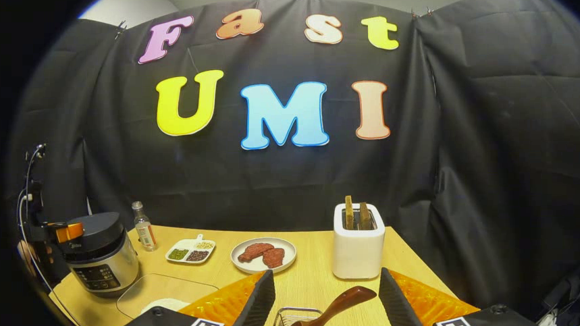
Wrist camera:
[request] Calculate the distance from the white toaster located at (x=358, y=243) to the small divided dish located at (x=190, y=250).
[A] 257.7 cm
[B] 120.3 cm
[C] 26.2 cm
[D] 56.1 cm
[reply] D
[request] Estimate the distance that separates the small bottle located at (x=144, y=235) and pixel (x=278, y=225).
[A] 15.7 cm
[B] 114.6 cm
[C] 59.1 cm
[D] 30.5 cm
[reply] C
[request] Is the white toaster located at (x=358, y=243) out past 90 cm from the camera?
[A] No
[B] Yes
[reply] A
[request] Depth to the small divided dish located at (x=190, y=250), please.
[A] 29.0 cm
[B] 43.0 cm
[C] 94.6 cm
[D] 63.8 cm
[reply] D
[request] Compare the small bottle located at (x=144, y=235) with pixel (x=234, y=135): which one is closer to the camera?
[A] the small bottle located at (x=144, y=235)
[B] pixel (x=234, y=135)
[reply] A
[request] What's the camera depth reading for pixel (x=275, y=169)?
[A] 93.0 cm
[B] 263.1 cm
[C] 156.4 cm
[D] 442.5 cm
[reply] A
